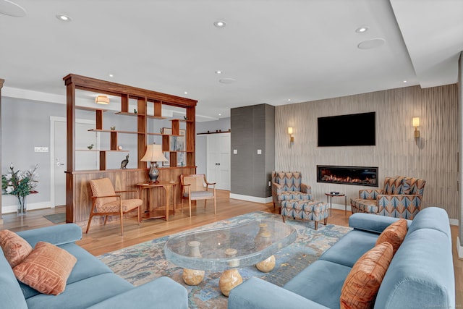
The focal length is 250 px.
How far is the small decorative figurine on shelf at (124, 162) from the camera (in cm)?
505.1
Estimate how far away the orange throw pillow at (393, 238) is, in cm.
175.3
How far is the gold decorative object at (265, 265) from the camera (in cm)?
260.0
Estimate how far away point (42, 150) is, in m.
5.715
